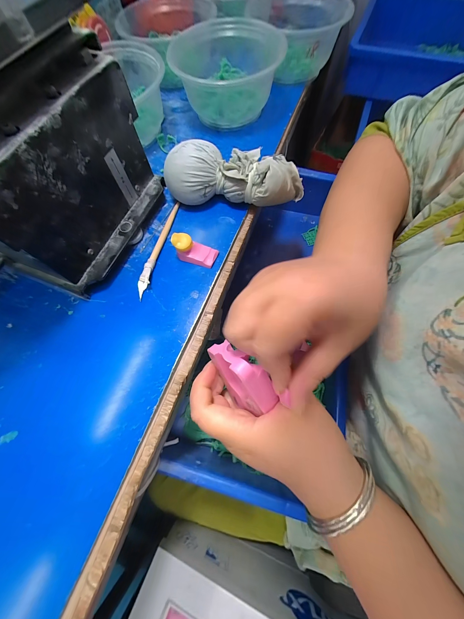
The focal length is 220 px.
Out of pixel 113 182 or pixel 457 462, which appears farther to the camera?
pixel 113 182

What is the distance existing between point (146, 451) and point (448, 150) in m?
0.33

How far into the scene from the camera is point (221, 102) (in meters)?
0.27

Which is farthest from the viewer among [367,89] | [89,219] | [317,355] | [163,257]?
[367,89]

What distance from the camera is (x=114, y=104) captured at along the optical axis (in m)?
0.18

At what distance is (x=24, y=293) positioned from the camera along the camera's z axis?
22.1 centimetres

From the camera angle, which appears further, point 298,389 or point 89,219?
point 89,219

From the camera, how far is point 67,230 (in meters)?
0.18

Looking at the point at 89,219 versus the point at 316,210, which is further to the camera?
the point at 316,210

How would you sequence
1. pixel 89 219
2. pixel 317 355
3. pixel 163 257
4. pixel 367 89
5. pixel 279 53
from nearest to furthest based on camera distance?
pixel 317 355 → pixel 89 219 → pixel 163 257 → pixel 279 53 → pixel 367 89

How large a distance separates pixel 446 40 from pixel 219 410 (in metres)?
0.90

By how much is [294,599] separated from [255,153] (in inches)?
20.71

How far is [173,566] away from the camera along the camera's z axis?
10.04 inches

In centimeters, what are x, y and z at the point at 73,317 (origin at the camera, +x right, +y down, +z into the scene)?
(-15.0, 0.8, 20.9)

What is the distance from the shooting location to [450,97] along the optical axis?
0.602 ft

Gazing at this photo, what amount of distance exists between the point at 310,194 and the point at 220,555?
1.787 feet

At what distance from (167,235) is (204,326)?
109mm

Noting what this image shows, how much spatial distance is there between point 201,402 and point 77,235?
17.3cm

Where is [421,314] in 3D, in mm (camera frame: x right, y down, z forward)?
(140, 4, 164)

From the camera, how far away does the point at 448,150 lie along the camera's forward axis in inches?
6.92

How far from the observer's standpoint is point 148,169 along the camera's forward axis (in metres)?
0.24

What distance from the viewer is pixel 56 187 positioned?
157mm

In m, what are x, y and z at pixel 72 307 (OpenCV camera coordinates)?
(-0.153, -0.002, 0.213)
